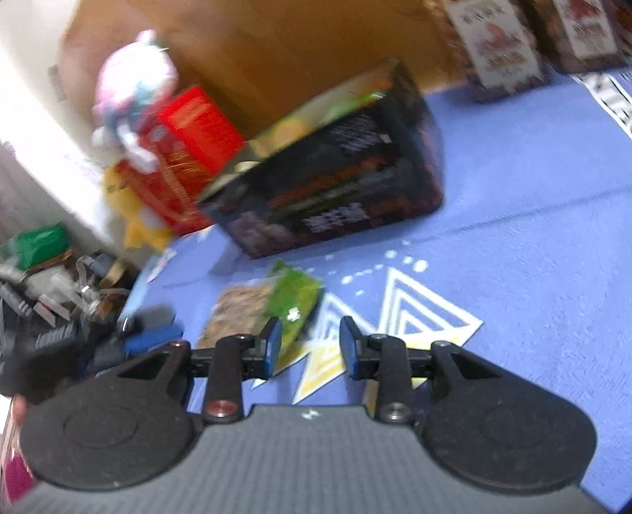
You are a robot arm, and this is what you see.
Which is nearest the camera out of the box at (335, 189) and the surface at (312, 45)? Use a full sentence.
Between the box at (335, 189) and the surface at (312, 45), the lens is nearest to the box at (335, 189).

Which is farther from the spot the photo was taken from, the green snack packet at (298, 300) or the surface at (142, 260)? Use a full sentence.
When the green snack packet at (298, 300) and the surface at (142, 260) are compared by camera distance, the farther is the surface at (142, 260).

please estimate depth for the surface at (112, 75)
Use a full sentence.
In camera coordinates, the surface at (112, 75) has a depth of 11.2 inches.

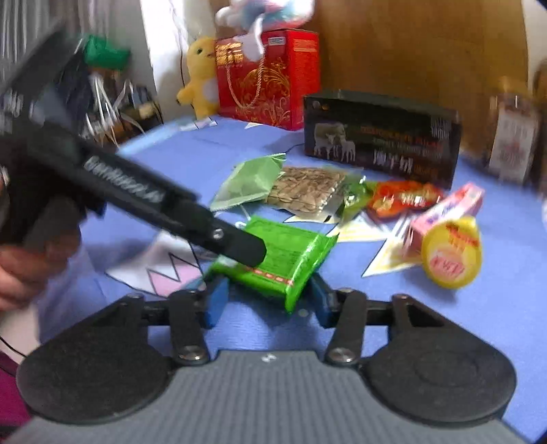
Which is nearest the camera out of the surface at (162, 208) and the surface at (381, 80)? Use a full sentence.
Between the surface at (162, 208) and the surface at (381, 80), the lens is nearest to the surface at (162, 208).

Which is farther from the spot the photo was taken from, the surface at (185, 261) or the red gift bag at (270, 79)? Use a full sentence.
When the surface at (185, 261) and the red gift bag at (270, 79) are compared by camera distance, the farther is the red gift bag at (270, 79).

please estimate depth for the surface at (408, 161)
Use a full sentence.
In camera coordinates, the surface at (408, 161) has a depth of 9.9 inches.

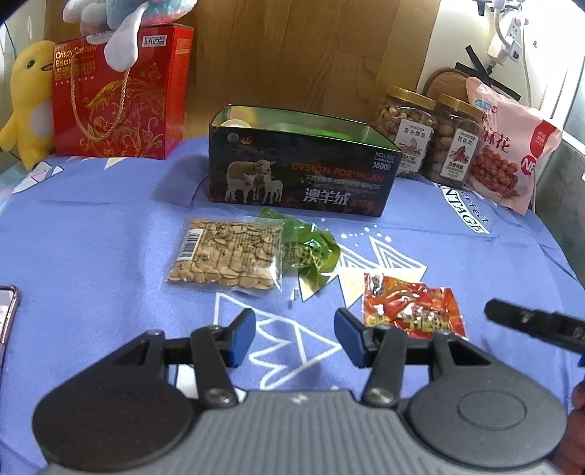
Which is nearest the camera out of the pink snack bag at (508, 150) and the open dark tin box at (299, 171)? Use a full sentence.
Between the pink snack bag at (508, 150) and the open dark tin box at (299, 171), the lens is nearest to the open dark tin box.

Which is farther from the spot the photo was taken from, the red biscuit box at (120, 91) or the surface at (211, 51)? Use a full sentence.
When the red biscuit box at (120, 91) and the surface at (211, 51) are compared by camera distance, the farther is the surface at (211, 51).

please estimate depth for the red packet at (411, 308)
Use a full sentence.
In camera coordinates, the red packet at (411, 308) has a depth of 8.2 inches.

